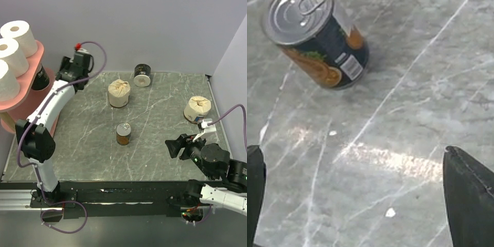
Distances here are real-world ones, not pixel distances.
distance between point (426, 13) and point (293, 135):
20 cm
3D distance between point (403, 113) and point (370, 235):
12 cm
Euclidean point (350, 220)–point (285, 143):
12 cm
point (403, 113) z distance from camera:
45 cm
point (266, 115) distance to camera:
50 cm
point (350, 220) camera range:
43 cm
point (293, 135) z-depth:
48 cm
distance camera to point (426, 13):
48 cm
